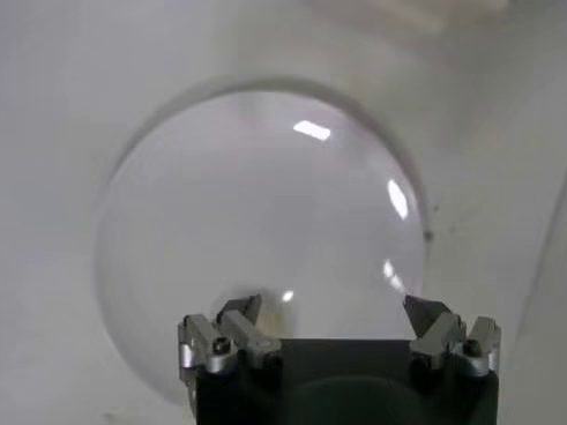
the depth at the spot at column 271, row 291?
Approximately 38.1 centimetres
Range to the spot at column 388, row 116?
Approximately 38.0 centimetres
Give the depth of the spot at column 305, row 308 relative to the camera.
Approximately 38.6 centimetres
